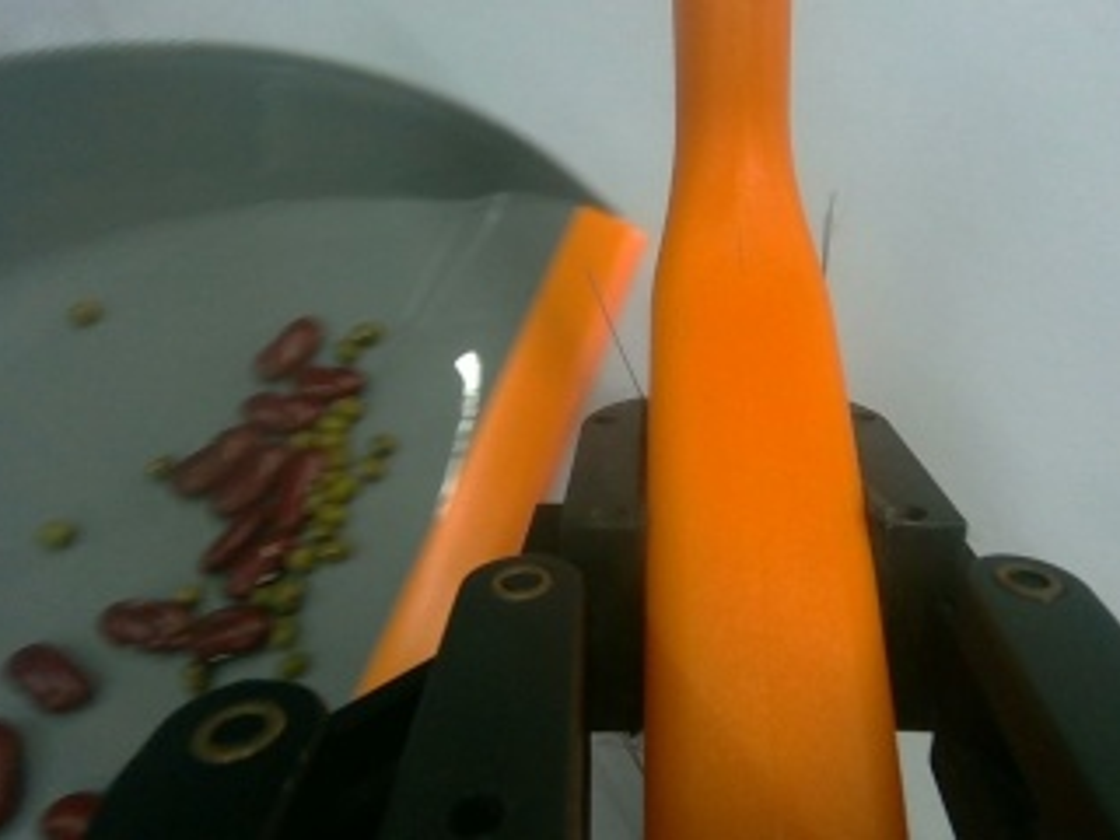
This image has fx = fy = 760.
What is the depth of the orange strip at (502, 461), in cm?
15.2
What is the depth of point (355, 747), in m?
0.062
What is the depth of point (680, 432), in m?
0.083
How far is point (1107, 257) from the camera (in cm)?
18.0
